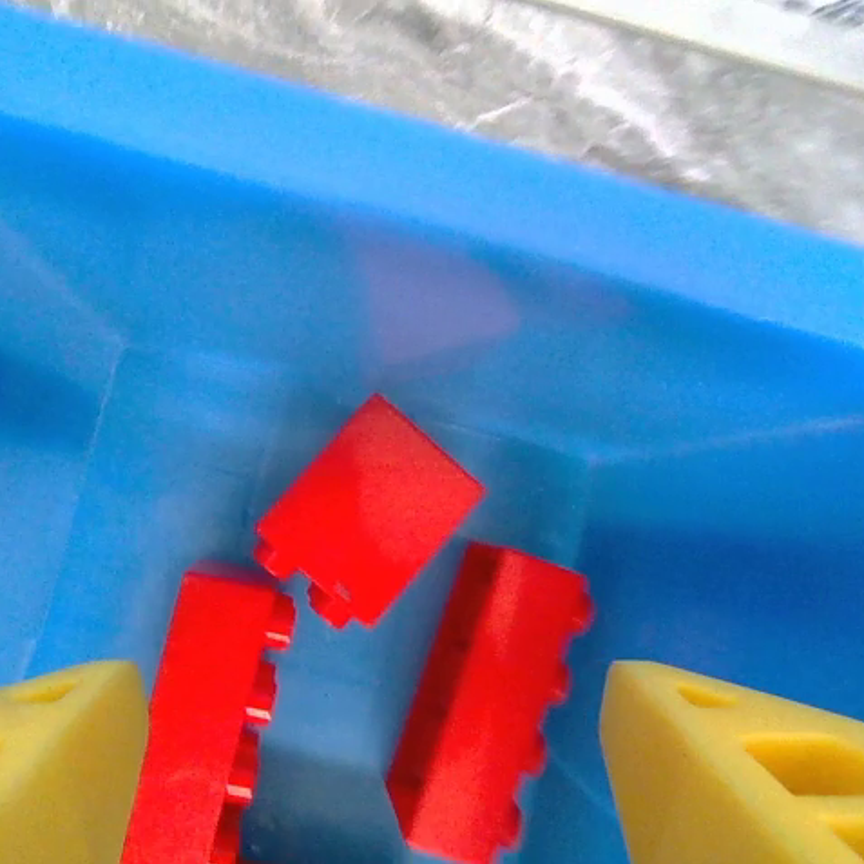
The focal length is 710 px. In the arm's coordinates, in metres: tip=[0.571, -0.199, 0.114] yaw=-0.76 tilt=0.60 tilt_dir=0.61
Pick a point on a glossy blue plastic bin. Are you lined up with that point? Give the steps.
Glossy blue plastic bin: pixel (144, 207)
Spot straight below the gripper: (328, 624)
Gap right in the image ≈ -0.029 m
Gap up in the image ≈ 0.061 m
Image right, in the arm's axes = (cos(yaw), sin(yaw)) = (cos(-0.76), sin(-0.76)) = (0.725, -0.689)
Image up, in the arm's axes = (-sin(yaw), cos(yaw)) = (0.689, 0.725)
Move = gap right * image right + gap up * image up = -0.029 * (0.725, -0.689) + 0.061 * (0.689, 0.725) = (0.021, 0.064) m
Target = tip + move = (0.571, -0.199) + (0.021, 0.064) = (0.592, -0.135) m
Distance to move = sqrt(0.021^2 + 0.064^2) = 0.067 m
Lined up (within 0.02 m)? 0.067 >= 0.02, so no
